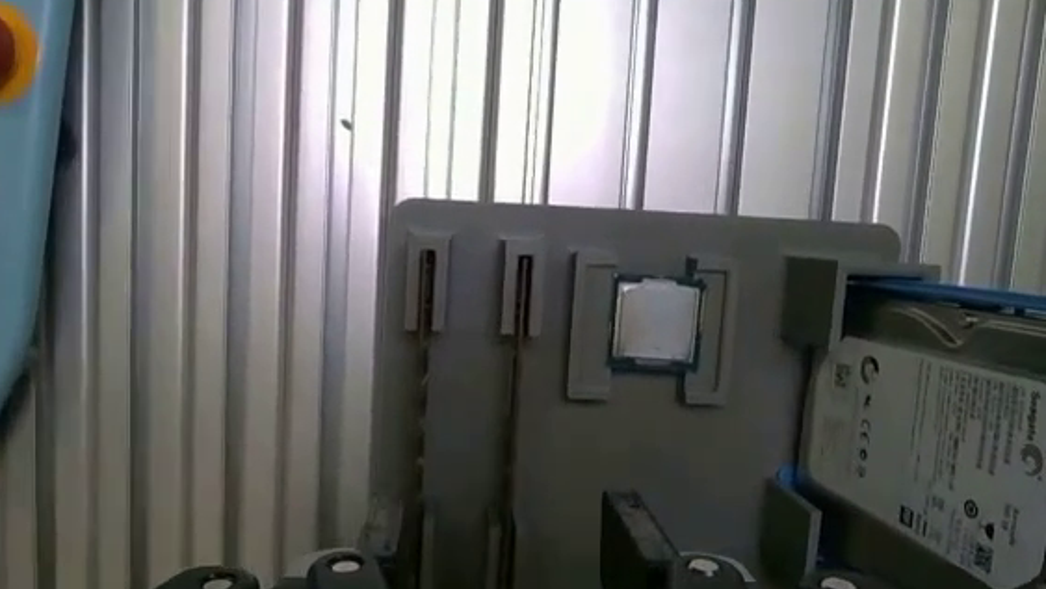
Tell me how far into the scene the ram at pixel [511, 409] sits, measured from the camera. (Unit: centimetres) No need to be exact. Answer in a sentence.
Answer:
The camera sees the ram at pixel [511, 409] at a depth of 30 centimetres.
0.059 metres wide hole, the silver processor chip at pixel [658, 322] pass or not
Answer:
yep
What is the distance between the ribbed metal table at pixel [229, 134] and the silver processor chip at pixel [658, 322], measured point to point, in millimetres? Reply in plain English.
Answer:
Straight-line distance, the ribbed metal table at pixel [229, 134] to the silver processor chip at pixel [658, 322]: 186 millimetres.
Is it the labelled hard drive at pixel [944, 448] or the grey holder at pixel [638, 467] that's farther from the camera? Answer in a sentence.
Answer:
Seen from the camera, of the labelled hard drive at pixel [944, 448] and the grey holder at pixel [638, 467] the further one is the grey holder.
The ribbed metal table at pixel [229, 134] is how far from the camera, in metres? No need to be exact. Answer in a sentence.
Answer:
The camera sees the ribbed metal table at pixel [229, 134] at a depth of 0.29 metres.
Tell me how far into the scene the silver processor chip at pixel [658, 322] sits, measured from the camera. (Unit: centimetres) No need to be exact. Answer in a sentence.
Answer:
Relative to the camera, the silver processor chip at pixel [658, 322] sits at a depth of 28 centimetres.
